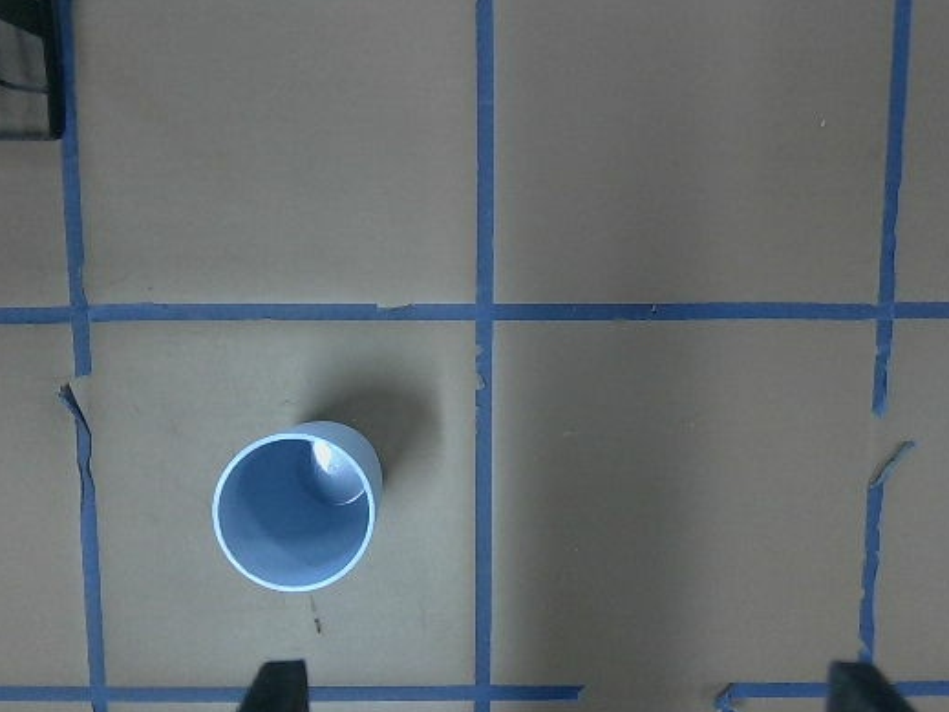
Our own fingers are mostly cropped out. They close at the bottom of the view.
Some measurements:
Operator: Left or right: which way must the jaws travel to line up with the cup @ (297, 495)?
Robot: left
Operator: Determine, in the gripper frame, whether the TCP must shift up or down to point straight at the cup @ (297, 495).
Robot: down
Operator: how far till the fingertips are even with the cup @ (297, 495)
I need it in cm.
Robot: 35.0 cm
